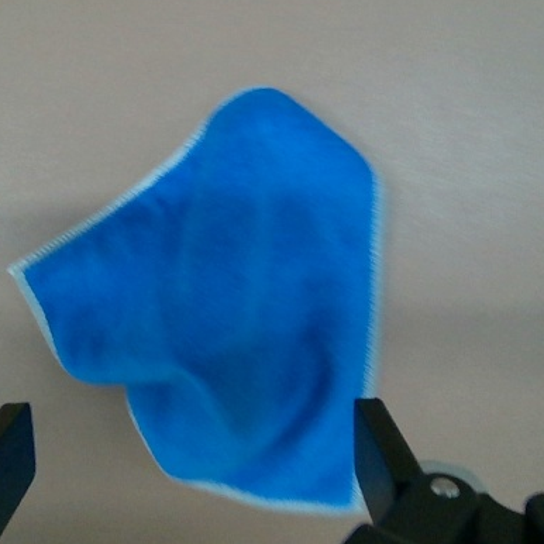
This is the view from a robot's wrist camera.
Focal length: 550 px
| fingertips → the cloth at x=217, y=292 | 12.0 centimeters |
